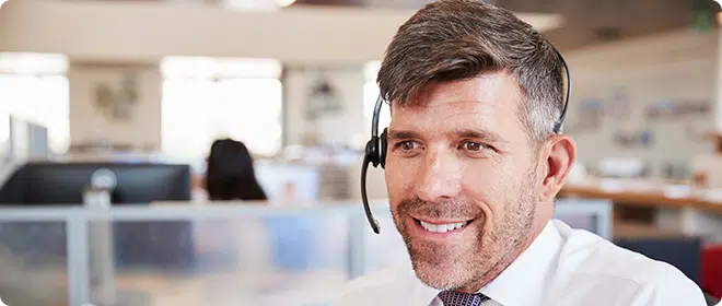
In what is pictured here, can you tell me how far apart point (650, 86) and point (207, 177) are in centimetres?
786

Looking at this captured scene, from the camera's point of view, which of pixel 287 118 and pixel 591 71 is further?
pixel 287 118

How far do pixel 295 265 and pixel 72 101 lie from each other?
36.6ft

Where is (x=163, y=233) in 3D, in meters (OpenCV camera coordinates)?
(-0.67, 0.27, 2.16)

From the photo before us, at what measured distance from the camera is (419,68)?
0.82 m

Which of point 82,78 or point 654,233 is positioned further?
point 82,78

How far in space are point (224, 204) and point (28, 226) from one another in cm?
64

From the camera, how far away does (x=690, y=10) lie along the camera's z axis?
15.6 feet

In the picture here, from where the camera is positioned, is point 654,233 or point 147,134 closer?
point 654,233

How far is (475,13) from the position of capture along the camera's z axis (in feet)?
2.68

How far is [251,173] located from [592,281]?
2.88 meters

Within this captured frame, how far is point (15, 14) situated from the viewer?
29.3 feet

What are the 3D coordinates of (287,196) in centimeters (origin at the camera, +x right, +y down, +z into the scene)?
(-38, 22, 330)

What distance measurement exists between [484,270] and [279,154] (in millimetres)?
10910

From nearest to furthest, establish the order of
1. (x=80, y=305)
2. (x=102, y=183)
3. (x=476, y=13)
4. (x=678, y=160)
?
(x=476, y=13) < (x=80, y=305) < (x=102, y=183) < (x=678, y=160)

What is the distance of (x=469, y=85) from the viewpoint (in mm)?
818

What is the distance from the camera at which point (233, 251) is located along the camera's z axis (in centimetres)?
220

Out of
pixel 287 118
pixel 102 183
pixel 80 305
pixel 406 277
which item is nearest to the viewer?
pixel 406 277

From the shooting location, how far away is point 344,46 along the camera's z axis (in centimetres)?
1003

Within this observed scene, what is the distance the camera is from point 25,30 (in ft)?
29.6

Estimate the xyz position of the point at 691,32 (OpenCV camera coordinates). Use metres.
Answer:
(4.31, -1.58, 8.27)

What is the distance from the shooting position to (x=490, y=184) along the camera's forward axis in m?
0.82

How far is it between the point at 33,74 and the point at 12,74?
0.40 metres
